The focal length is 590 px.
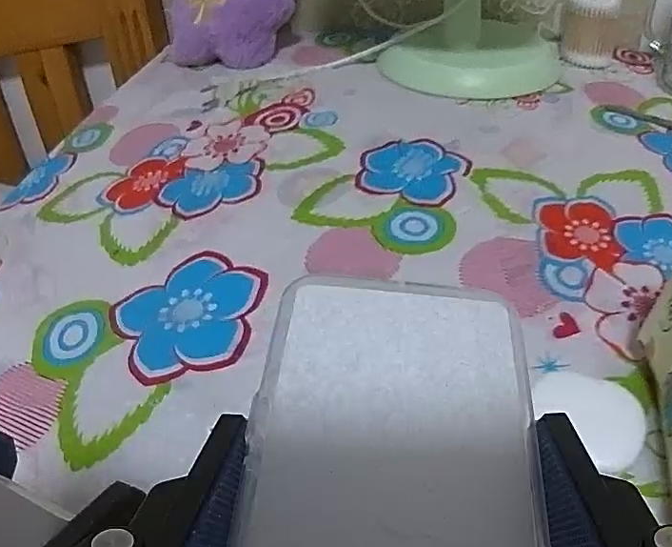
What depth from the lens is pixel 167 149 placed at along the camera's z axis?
1.457 feet

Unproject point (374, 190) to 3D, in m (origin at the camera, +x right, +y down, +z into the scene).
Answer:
(0.024, -0.053, 0.372)

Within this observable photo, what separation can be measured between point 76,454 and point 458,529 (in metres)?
0.206

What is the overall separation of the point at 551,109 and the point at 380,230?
0.212 meters

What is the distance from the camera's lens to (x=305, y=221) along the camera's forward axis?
0.354 metres

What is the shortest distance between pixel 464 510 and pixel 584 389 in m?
0.148

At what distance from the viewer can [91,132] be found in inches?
18.93

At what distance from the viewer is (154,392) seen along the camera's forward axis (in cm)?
26.5

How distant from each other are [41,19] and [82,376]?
0.570m

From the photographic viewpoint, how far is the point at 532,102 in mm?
455

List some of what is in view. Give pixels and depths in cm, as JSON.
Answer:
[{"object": "frosted case", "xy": [387, 465], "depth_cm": 10.3}]

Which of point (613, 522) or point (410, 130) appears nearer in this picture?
point (613, 522)

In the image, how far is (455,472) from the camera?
3.99 inches

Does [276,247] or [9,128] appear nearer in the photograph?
[276,247]

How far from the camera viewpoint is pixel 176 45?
22.31 inches

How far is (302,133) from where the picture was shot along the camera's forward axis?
438 millimetres

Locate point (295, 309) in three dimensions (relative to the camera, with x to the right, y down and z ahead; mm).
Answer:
(-9, 8, 131)
